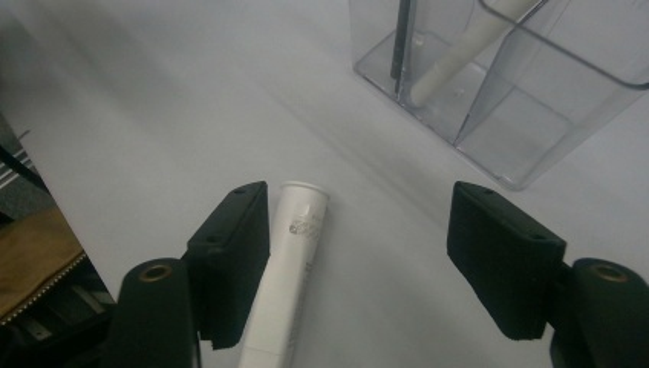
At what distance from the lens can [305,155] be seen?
0.20 metres

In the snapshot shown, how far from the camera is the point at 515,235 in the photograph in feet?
0.24

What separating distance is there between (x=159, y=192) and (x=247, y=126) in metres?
0.07

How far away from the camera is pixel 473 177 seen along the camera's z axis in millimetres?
183

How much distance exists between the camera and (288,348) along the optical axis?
146 millimetres

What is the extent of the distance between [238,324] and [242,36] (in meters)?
0.22

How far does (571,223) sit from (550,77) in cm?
9.3

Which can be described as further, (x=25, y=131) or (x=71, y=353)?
(x=25, y=131)

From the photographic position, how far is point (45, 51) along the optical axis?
254 millimetres

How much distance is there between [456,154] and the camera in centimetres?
18.9

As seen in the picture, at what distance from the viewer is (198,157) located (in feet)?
0.67

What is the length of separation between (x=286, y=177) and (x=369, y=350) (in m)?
0.10

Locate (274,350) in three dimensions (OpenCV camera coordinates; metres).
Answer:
(-0.021, 0.071, 0.142)

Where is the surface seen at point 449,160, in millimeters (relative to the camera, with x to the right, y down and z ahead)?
(71, -13, 188)

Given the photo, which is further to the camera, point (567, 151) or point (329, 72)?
point (329, 72)

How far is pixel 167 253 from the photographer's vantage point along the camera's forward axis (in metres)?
0.18

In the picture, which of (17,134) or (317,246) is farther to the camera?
(17,134)

